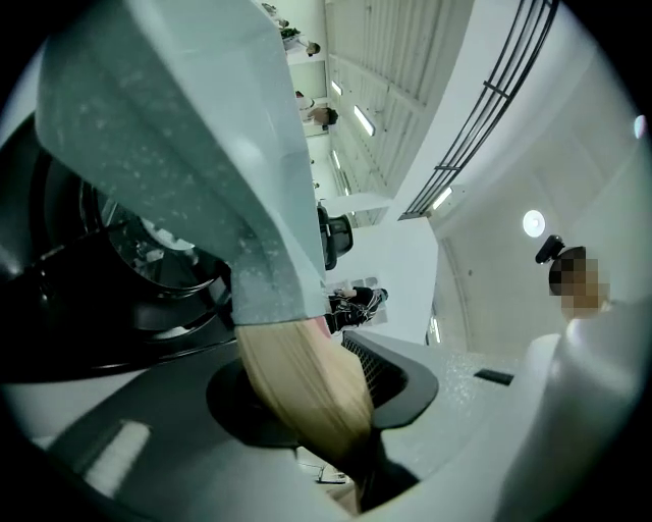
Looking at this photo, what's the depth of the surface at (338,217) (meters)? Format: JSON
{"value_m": 1.139}
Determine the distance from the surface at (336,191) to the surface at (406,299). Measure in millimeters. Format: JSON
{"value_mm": 3713}
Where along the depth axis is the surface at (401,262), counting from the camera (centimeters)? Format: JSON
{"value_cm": 312.9}
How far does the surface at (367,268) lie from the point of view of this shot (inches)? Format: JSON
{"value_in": 121.0}
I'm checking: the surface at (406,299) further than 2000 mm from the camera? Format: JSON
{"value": true}
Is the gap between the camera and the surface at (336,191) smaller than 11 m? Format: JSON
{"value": true}
